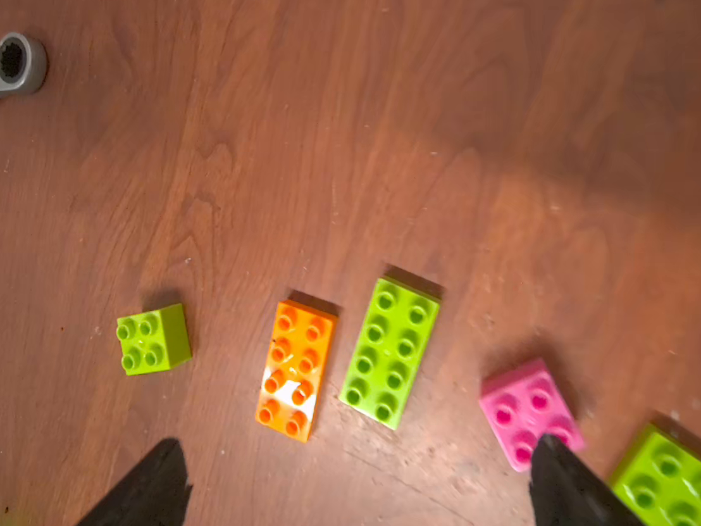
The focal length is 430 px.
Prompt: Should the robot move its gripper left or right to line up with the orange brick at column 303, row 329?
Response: left

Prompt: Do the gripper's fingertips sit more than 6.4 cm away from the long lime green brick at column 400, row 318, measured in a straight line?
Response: yes

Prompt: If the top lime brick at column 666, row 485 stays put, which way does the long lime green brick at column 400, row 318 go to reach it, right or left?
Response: right

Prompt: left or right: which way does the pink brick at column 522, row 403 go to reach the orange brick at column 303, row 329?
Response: left

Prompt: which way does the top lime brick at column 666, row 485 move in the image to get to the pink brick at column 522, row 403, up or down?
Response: up

